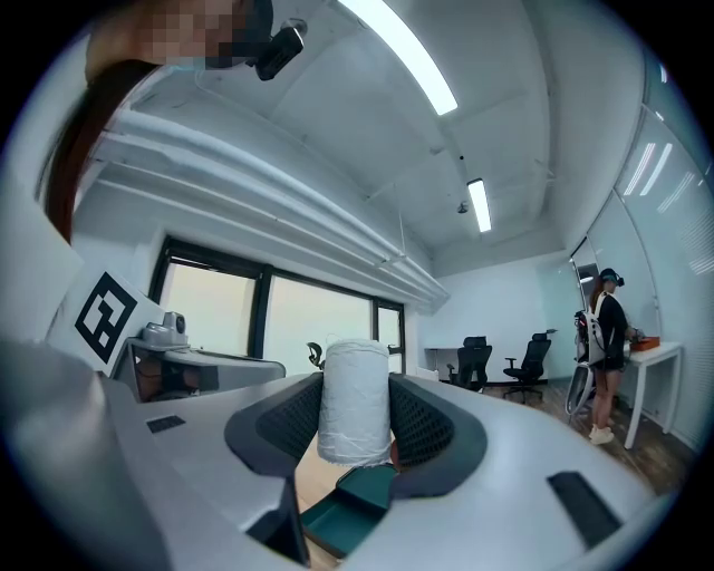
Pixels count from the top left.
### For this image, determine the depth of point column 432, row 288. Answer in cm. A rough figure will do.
about 284 cm

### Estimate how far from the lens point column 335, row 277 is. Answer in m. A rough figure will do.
about 1.76 m

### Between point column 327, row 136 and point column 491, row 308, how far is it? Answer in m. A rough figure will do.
about 3.94 m

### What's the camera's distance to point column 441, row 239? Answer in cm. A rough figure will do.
about 345 cm

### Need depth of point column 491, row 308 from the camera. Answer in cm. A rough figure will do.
about 284 cm

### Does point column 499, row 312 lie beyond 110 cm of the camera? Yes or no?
yes

